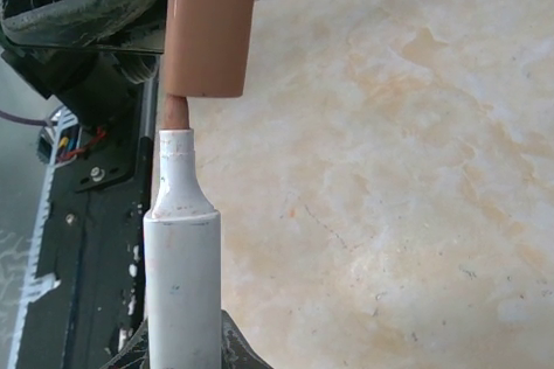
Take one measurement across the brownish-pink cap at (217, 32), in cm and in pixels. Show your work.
True span ≈ 1.2 cm
Edge pixels: (166, 27), (249, 36)
Span in the image = sqrt((249 - 166)^2 + (36 - 27)^2) = 83 px
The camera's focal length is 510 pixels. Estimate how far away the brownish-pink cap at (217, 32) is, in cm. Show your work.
Depth = focal length * true span / span in the image = 510 * 1.2 / 83 = 7.4 cm
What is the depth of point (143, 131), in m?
0.49
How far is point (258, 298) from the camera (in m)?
0.35
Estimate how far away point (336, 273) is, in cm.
33.4
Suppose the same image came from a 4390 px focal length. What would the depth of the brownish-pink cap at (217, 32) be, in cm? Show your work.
Depth = focal length * true span / span in the image = 4390 * 1.2 / 83 = 63.5 cm
